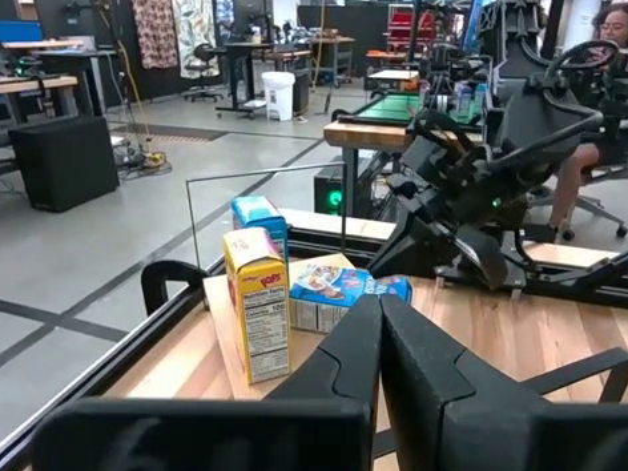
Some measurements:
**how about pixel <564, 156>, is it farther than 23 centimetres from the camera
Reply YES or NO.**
YES

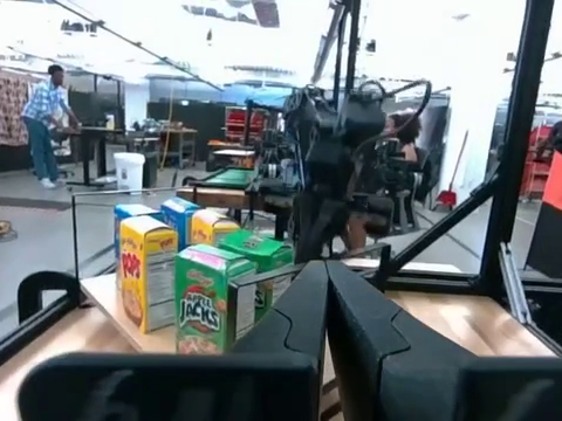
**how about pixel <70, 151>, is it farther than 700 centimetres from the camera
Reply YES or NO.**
NO

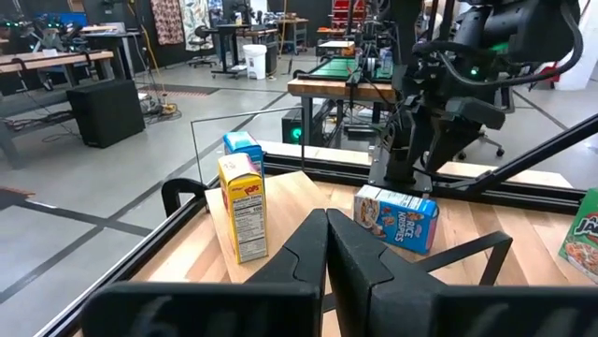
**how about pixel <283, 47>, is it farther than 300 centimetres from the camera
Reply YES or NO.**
YES

